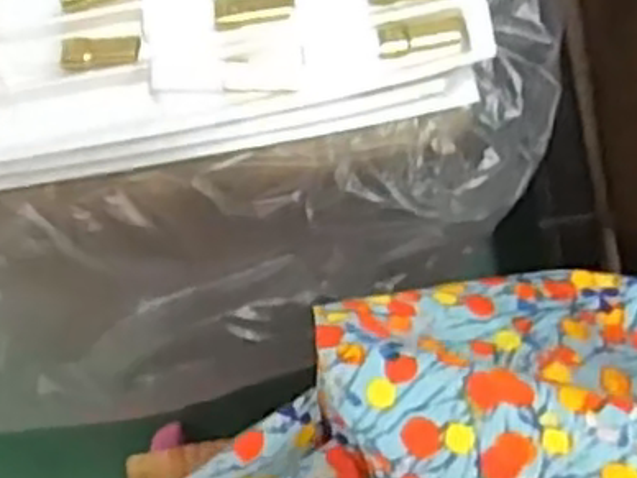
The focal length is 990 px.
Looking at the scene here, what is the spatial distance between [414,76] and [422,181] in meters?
0.072

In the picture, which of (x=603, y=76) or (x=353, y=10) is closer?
(x=353, y=10)

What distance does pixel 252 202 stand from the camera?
1.845ft

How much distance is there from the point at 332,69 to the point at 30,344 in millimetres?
231

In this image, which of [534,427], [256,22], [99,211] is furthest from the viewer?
[99,211]

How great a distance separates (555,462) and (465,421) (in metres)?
0.034

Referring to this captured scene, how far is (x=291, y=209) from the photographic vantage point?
57.9 centimetres

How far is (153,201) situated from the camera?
551 mm

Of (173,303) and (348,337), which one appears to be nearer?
(348,337)

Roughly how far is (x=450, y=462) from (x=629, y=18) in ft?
1.738

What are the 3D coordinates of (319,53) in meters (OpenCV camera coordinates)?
(0.000, -0.092, 0.497)

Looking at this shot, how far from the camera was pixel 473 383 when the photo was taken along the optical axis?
1.267 feet

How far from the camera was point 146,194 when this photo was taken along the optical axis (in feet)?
1.798

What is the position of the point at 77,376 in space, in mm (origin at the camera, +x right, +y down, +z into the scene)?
(-141, 82, 572)

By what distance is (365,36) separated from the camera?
497 millimetres

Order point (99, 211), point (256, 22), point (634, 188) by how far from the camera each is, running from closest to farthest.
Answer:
point (256, 22)
point (99, 211)
point (634, 188)

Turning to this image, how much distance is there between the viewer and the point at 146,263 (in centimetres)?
57.1

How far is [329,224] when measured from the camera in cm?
57.5

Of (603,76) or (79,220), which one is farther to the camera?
(603,76)

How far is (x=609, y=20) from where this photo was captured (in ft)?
2.776

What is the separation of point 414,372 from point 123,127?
20.7cm

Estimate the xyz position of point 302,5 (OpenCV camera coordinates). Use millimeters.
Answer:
(-8, -116, 496)

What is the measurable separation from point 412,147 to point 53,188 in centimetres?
19.9
